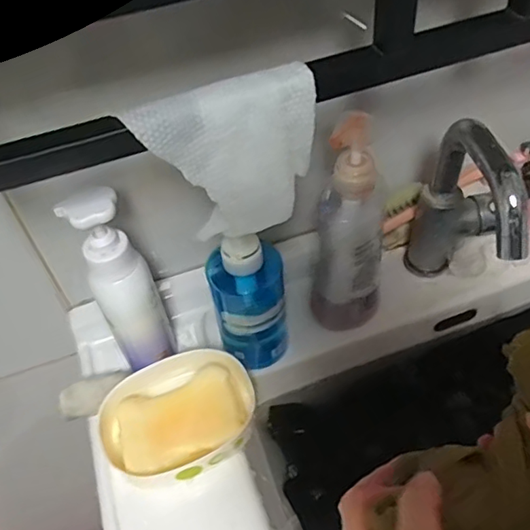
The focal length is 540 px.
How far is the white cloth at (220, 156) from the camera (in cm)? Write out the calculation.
Opposite edges: (128, 130), (312, 72)
Real size ≈ 12.2 cm
Size in the image = sqrt((312 - 128)^2 + (130 - 72)^2) = 193 px
Distance = focal length * real size / size in the image = 540 * 12.2 / 193 = 34.1 cm
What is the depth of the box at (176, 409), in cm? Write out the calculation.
Opposite edges: (98, 415), (253, 415)
Real size ≈ 14.0 cm
Size in the image = 253 - 98 = 155 px
Distance = focal length * real size / size in the image = 540 * 14.0 / 155 = 48.8 cm
